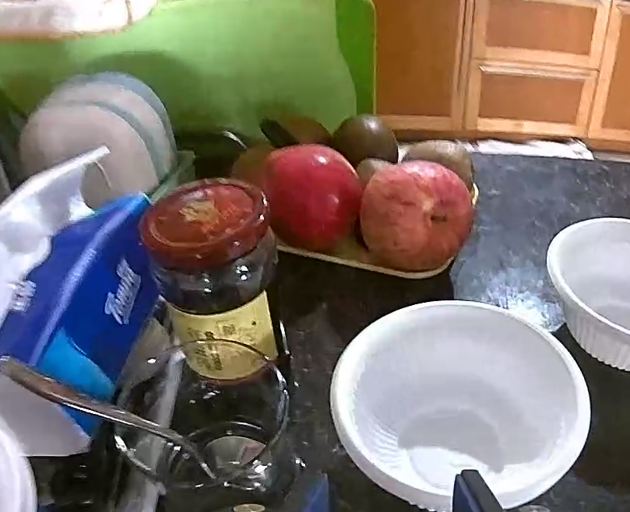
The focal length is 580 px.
### distance camera the spot at pixel column 376, row 121
Close to 19.9 inches.

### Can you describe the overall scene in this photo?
A dark, speckled countertop holds white bowls, a glass with a metal utensil in it, a jar, a blue tissue pack and a tray of fruit. Plates stand on edge at the left in front of a bright green panel. Wooden cabinets are visible in the background.

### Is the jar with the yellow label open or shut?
The jar is shut with its lid on.

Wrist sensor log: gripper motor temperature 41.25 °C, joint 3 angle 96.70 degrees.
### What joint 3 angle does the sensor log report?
96.70 degrees

### Tell me the distance from the viewpoint to the spoon at column 86, row 401.
9.1 inches.

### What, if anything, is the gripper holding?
The gripper does not appear to be holding anything.

